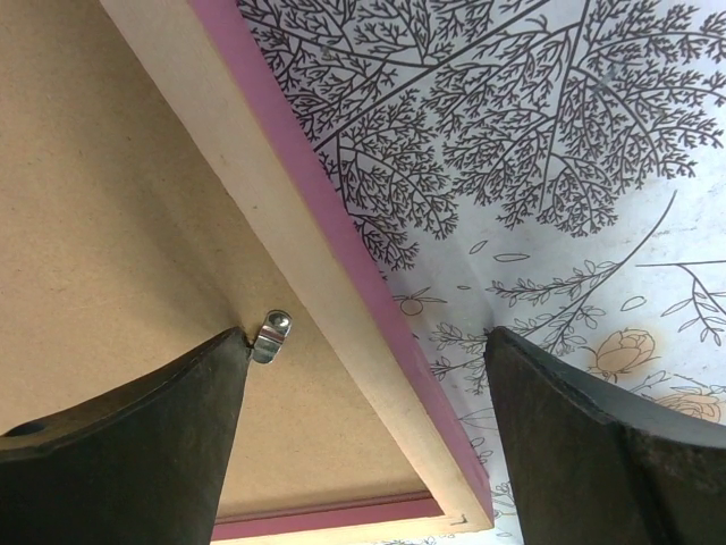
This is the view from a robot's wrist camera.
Of pixel (56, 325) and pixel (224, 195), the lower depth value goes to pixel (224, 195).
The z-distance from the camera to pixel (69, 242) is 13.6 cm.
Along the camera's viewing axis, pixel (447, 279) is 14.0 cm out.
The distance from the camera to pixel (467, 84) is 10.8 cm.
A string stretched from pixel (56, 325) to pixel (421, 89) would measure 13.4 cm.
The range from the camera to pixel (243, 148) is 10.1 cm.
Pixel (421, 89) has a depth from the camera of 10.9 cm.
